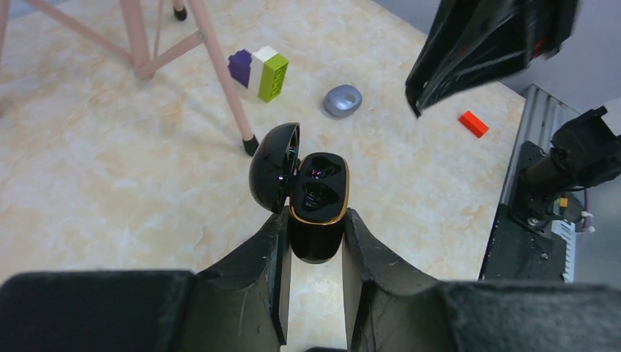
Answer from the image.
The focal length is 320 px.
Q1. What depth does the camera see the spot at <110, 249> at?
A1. about 31.2 centimeters

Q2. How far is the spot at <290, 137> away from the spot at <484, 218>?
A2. about 43.9 centimeters

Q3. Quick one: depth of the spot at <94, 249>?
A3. about 30.8 centimeters

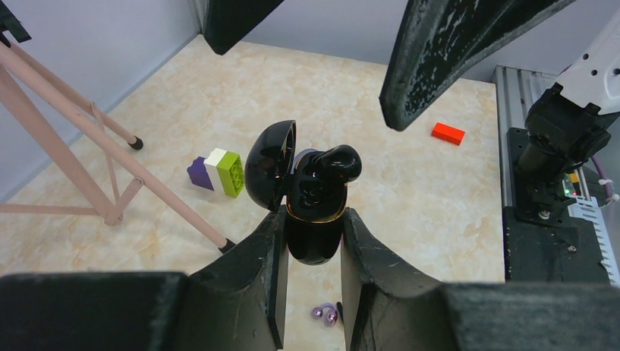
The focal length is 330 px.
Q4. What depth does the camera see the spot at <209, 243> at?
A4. about 44.4 centimeters

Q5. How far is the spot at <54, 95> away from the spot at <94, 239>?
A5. about 24.9 centimeters

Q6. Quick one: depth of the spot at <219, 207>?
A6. about 48.1 centimeters

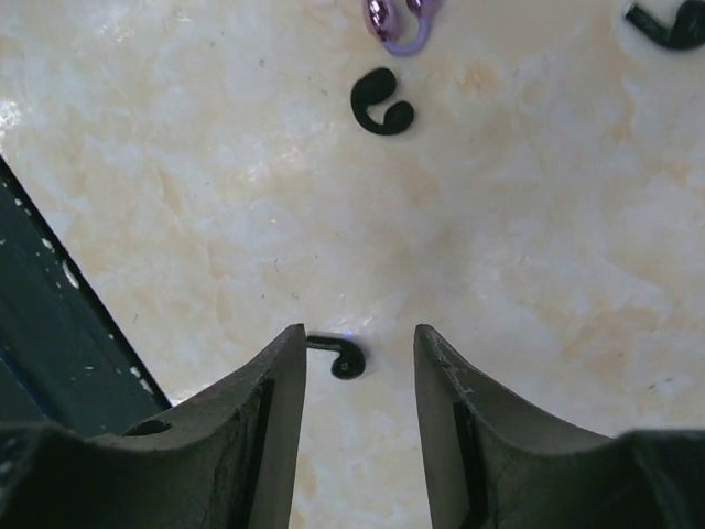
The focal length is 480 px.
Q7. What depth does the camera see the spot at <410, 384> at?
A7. about 23.1 centimeters

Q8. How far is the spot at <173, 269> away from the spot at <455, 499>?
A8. about 18.9 centimeters

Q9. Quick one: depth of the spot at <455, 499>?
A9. about 8.1 centimeters

